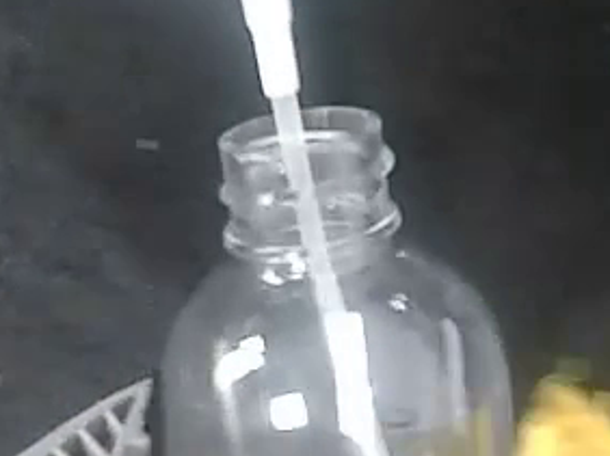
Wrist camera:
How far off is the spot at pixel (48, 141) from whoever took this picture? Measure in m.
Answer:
0.132 m
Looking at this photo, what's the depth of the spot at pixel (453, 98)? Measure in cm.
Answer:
12.8 cm
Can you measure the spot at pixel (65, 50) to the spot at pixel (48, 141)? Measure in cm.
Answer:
1.3 cm
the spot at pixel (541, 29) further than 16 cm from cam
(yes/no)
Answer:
no
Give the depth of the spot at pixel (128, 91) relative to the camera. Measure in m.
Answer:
0.129 m
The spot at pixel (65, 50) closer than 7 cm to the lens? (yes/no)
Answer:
no
